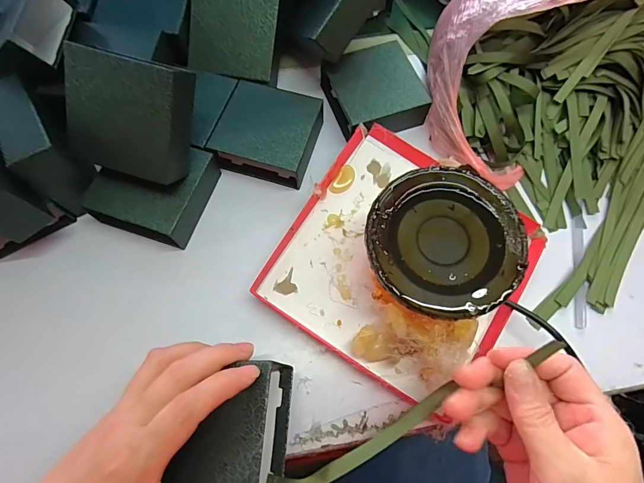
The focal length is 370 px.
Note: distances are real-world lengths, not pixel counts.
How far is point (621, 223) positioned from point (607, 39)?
0.618 ft

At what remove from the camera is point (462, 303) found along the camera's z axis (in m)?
0.26

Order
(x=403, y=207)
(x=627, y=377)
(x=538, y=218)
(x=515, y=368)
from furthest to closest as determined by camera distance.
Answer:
(x=538, y=218), (x=627, y=377), (x=403, y=207), (x=515, y=368)

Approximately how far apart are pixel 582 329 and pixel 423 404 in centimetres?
17.4

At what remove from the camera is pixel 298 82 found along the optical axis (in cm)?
42.7

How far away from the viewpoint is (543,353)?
0.22 m

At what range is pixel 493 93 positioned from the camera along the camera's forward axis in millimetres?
365

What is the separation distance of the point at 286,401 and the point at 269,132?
24.5 centimetres

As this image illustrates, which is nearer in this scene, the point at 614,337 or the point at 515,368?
the point at 515,368

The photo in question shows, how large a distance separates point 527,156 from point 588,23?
153 mm

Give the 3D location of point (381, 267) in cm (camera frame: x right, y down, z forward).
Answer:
(4.2, 1.9, 26.1)

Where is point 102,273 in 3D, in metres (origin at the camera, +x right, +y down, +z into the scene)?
(-0.260, 0.038, 0.434)

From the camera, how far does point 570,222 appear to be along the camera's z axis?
36.2cm

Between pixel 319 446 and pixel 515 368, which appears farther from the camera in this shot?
pixel 319 446

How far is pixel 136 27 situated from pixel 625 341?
54.7cm

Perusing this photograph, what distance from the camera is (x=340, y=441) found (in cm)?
29.3

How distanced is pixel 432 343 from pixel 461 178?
12.8cm

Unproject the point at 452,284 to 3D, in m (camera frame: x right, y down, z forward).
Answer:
(0.095, 0.031, 0.266)

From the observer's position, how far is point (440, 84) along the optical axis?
0.37m

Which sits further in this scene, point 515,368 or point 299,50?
point 299,50

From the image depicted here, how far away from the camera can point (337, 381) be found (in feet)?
1.02

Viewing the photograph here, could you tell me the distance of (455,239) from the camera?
278 millimetres

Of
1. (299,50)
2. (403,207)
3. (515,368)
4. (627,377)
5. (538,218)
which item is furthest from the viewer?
(299,50)
